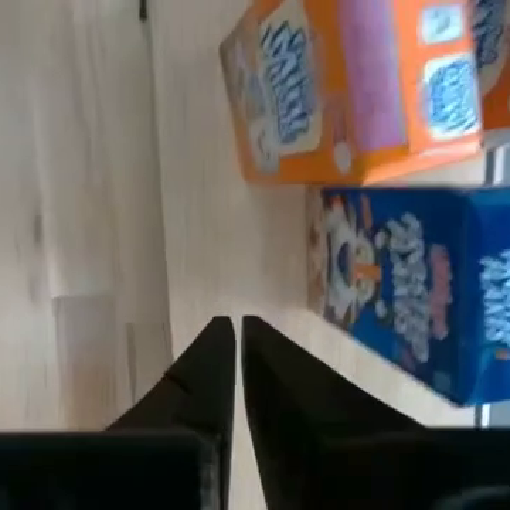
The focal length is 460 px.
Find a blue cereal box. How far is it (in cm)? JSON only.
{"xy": [442, 261], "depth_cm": 15.2}
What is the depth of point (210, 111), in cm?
24.1
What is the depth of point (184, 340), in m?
0.259
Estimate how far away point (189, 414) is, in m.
0.062
